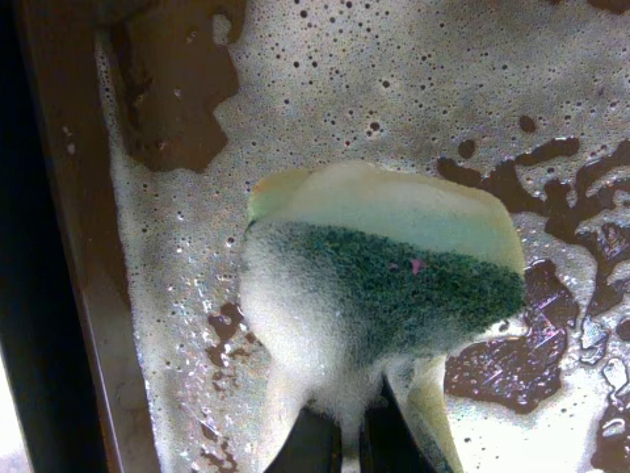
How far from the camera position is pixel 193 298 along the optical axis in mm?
150

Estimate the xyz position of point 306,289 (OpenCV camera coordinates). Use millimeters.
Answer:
(-1, 10, 82)

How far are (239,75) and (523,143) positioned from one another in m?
0.084

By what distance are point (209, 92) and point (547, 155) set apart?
0.330 ft

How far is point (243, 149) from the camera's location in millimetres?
131

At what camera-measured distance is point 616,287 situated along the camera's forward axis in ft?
0.422

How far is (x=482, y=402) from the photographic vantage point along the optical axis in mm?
149

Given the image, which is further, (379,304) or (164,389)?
(164,389)

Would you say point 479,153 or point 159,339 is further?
point 159,339

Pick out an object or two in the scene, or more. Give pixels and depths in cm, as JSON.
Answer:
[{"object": "soapy sponge", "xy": [381, 284], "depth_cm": 8.0}]

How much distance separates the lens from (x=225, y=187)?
0.446 feet

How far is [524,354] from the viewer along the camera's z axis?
0.462ft

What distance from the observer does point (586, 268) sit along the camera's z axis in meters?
0.128

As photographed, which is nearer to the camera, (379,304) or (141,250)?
(379,304)

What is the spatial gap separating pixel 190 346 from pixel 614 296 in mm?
146

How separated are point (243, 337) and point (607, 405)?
13.3 centimetres

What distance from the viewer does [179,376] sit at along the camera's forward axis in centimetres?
16.2

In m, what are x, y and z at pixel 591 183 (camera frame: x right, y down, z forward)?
(0.082, -0.016, 0.119)
